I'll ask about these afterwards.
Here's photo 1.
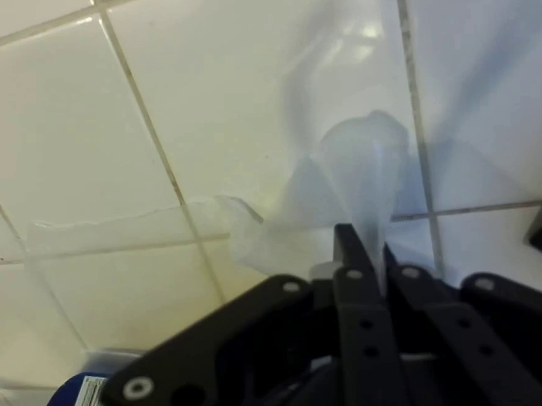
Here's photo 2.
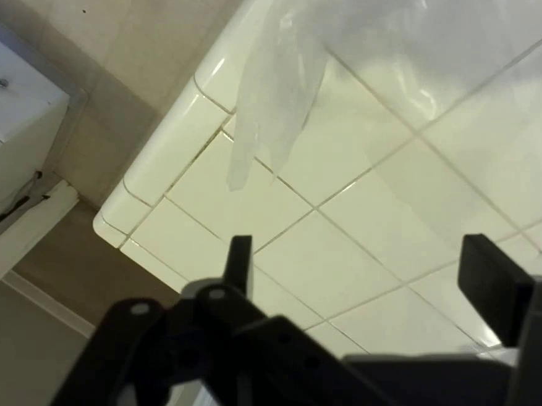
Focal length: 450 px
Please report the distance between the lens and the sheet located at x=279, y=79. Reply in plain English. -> It's 32.2 cm away.
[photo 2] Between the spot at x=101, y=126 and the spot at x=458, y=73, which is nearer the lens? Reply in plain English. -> The spot at x=458, y=73 is closer to the camera.
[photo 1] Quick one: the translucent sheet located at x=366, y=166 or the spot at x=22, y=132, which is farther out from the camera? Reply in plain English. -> The spot at x=22, y=132, it's more distant.
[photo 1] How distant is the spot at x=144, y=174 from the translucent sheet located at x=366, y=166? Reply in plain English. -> Approximately 10.4 cm.
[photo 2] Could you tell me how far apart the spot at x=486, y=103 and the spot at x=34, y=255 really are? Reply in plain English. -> approx 294.2 cm
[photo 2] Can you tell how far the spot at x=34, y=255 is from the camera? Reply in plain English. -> I'd estimate 275.0 cm.
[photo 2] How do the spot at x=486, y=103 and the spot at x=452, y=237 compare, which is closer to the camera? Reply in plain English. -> The spot at x=486, y=103 is the nearer one.
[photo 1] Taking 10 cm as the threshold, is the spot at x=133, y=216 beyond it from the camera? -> yes
